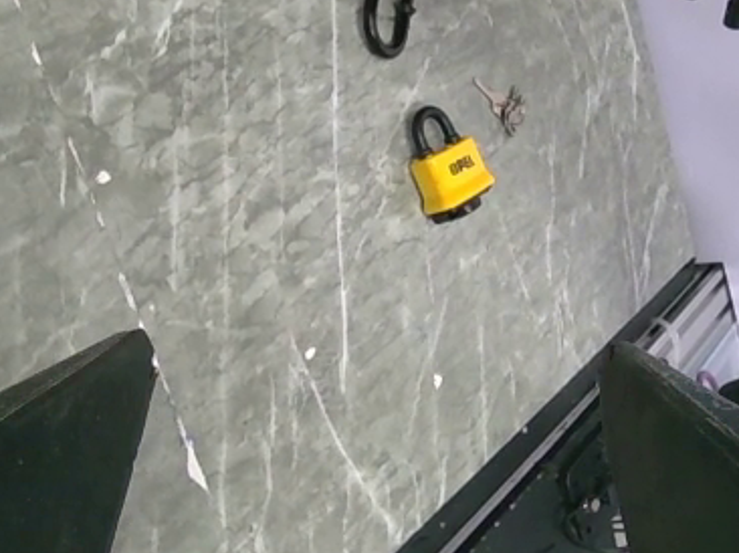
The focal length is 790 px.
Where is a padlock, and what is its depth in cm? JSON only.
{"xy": [451, 174], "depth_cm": 48.3}
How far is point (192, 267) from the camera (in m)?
0.38
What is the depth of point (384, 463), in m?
0.46
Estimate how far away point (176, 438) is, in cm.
36.2
